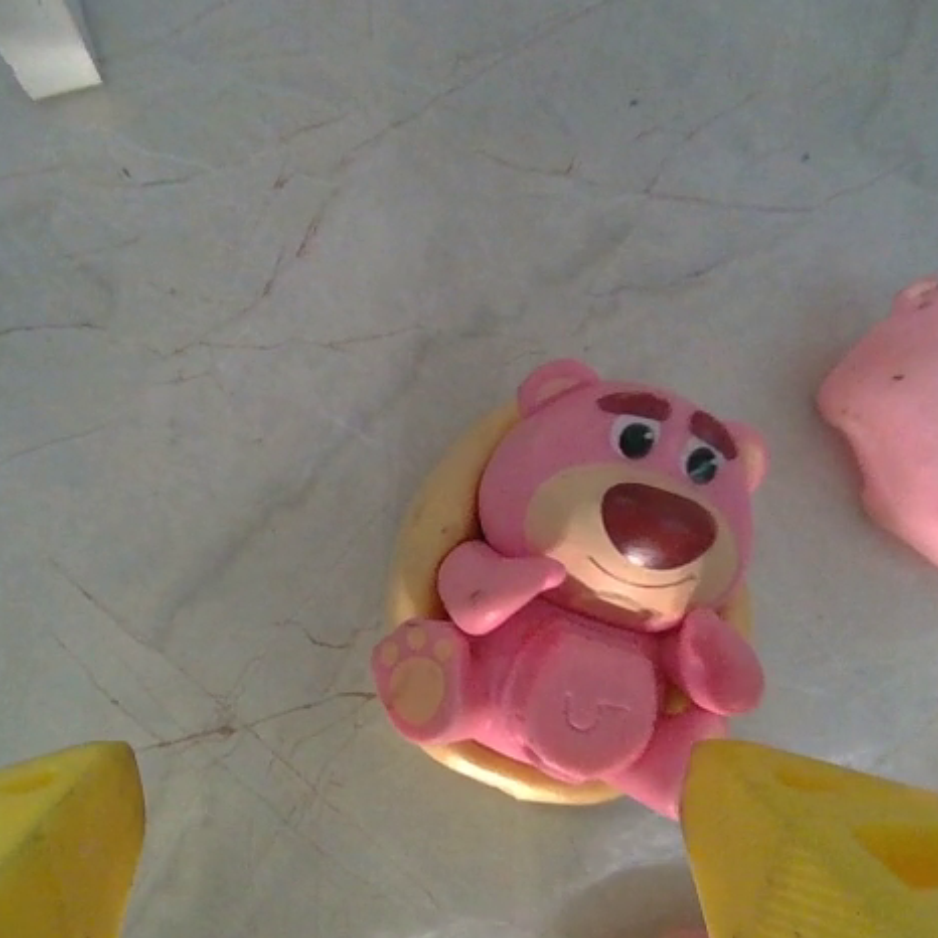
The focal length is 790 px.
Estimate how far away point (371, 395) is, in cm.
12.9
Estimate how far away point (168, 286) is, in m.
0.13
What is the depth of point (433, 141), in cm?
13.5
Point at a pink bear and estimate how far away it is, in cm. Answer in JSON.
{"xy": [584, 602], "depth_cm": 9.6}
